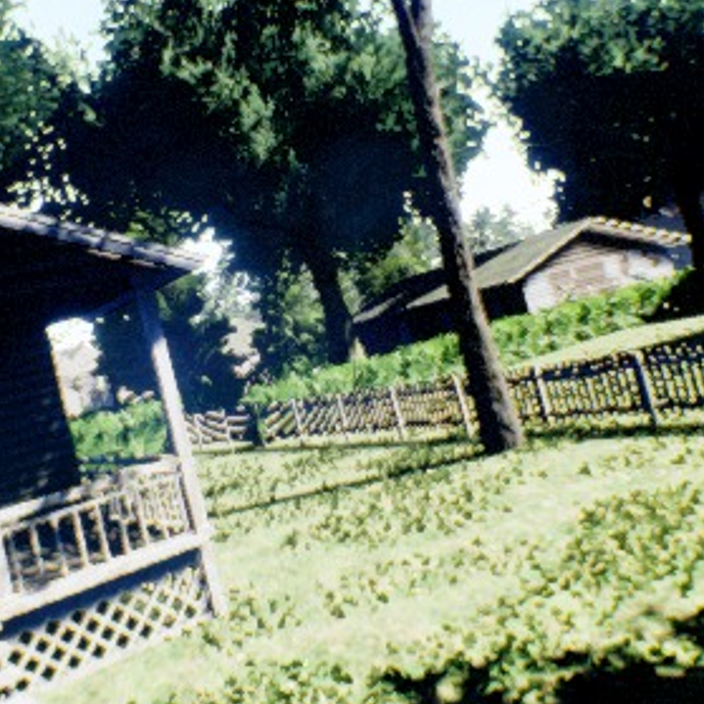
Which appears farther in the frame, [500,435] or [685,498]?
[500,435]

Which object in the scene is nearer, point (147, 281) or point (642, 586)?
point (642, 586)

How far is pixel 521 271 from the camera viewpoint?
41.6m

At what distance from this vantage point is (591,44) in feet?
161

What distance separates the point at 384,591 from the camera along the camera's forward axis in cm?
999

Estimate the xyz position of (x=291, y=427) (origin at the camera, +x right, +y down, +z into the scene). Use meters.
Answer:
(-2.04, 2.39, 26.57)

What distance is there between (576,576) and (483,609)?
1.06m

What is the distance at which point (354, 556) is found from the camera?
11.8 meters

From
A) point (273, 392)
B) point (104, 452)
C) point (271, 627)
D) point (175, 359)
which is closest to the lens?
point (271, 627)

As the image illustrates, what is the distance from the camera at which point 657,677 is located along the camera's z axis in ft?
21.7

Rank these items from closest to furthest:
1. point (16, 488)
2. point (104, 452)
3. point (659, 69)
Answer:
1. point (16, 488)
2. point (104, 452)
3. point (659, 69)

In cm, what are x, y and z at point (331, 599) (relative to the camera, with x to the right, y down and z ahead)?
(-28, 296, 1013)

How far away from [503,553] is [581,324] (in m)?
29.7

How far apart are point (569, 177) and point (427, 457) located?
52.7 meters

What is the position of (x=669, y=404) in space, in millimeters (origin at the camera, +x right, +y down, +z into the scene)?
(5815, 909, 15761)

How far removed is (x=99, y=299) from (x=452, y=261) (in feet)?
24.9

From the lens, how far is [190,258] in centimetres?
1015

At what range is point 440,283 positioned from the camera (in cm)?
5111

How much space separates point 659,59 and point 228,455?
40500mm

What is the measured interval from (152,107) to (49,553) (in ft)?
102

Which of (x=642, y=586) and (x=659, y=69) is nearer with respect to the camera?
(x=642, y=586)

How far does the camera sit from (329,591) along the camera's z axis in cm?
1024

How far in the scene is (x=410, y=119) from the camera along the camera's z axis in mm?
36508
